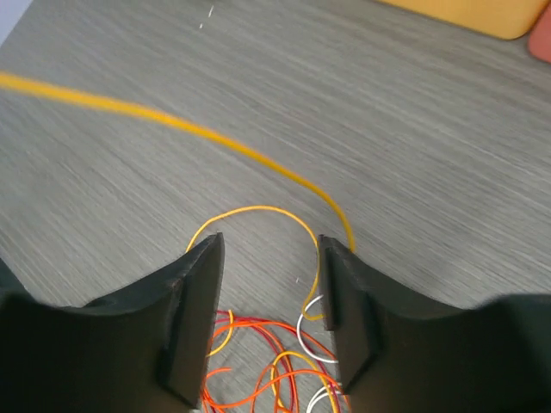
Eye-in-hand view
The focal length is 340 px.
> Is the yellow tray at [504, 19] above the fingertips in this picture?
Yes.
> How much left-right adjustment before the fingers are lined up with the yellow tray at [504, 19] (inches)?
Right: 6.4 in.
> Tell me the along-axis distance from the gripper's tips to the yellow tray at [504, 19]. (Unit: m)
About 0.170 m.
